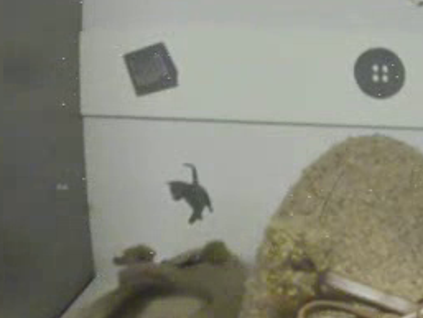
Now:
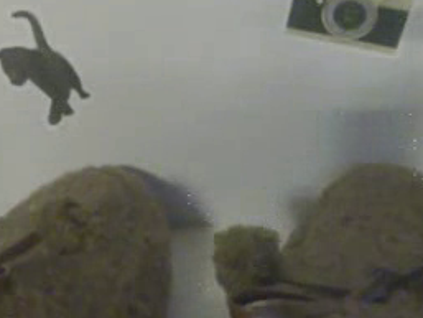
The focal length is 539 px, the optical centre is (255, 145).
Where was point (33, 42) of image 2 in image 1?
[190, 179]
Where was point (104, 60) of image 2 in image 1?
[224, 193]
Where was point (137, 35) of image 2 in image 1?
[244, 182]
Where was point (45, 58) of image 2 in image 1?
[194, 189]
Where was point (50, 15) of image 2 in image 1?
[202, 168]
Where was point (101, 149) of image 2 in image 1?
[212, 239]
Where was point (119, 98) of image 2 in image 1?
[227, 213]
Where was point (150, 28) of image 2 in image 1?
[251, 180]
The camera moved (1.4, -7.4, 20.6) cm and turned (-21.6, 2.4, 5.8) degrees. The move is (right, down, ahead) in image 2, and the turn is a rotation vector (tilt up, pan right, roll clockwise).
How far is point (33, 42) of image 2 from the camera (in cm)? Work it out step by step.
Match in image 1: (190, 179)
Lens distortion: too large to triangulate
Depth ≈ 19.3 cm
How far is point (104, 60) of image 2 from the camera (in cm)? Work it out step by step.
Match in image 1: (224, 193)
Lens distortion: too large to triangulate
Depth ≈ 19.8 cm
